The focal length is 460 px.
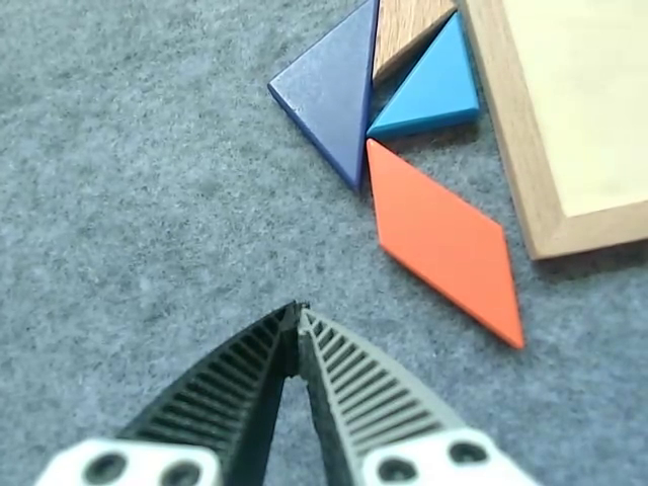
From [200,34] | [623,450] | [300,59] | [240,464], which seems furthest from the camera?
[200,34]

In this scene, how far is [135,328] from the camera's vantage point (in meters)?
0.158

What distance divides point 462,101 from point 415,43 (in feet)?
0.082

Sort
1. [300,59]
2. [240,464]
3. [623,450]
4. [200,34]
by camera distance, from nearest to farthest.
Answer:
[240,464]
[623,450]
[300,59]
[200,34]

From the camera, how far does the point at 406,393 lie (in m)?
0.090

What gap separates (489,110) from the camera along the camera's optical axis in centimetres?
14.4

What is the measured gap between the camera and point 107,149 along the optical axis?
6.74 inches

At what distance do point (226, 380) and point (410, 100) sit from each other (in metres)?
0.097

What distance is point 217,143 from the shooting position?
0.532 feet

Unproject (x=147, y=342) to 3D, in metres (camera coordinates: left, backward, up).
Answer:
(0.060, -0.156, -0.034)

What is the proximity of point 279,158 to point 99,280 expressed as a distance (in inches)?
3.06

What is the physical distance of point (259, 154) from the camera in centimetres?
15.8

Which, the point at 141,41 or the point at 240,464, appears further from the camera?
the point at 141,41

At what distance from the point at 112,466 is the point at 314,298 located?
83 millimetres

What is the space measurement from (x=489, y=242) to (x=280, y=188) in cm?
6.9

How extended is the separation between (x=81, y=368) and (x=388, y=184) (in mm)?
123

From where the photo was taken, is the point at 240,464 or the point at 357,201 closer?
the point at 240,464

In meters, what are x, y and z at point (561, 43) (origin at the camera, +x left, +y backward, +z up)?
(-0.073, -0.140, 0.061)

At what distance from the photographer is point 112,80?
0.577 feet

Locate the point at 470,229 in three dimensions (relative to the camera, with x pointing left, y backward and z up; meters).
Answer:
(-0.042, -0.131, 0.004)

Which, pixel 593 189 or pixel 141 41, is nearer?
pixel 593 189

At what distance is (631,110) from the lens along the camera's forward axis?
0.436ft

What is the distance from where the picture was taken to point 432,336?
13.7cm
